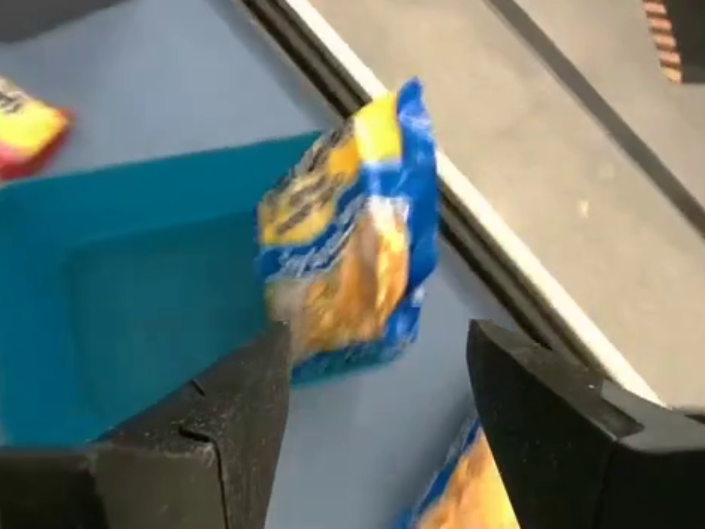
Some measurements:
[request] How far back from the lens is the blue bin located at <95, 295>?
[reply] 275 millimeters.
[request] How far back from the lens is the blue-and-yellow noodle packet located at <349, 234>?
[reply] 211 millimeters.
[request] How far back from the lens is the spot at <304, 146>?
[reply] 258 millimeters.
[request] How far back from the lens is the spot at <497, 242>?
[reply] 304 millimeters.
